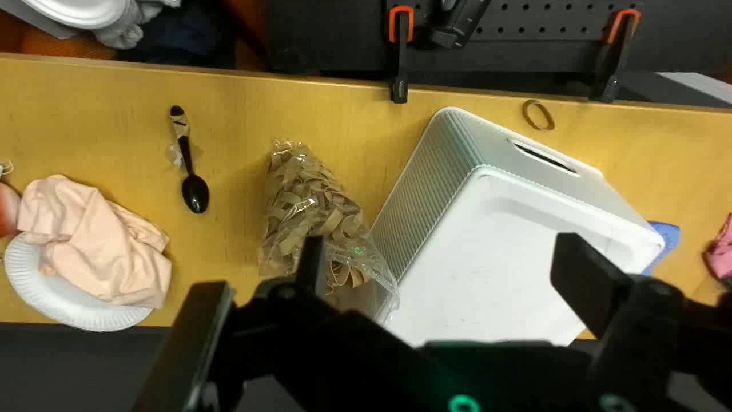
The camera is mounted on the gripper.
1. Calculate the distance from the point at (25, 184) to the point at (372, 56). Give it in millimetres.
around 511 mm
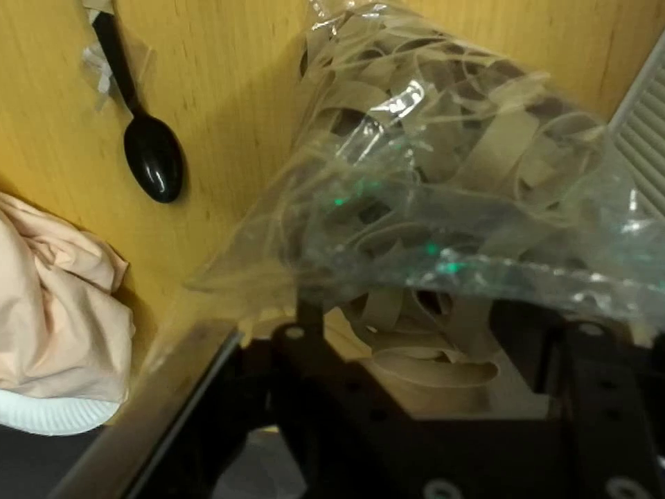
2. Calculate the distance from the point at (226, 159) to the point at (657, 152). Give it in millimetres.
around 244 mm
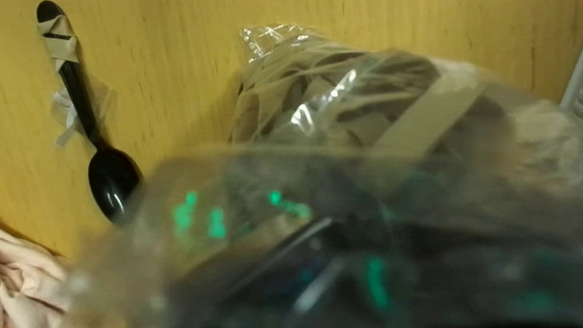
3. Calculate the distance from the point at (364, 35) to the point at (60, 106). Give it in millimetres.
around 206 mm
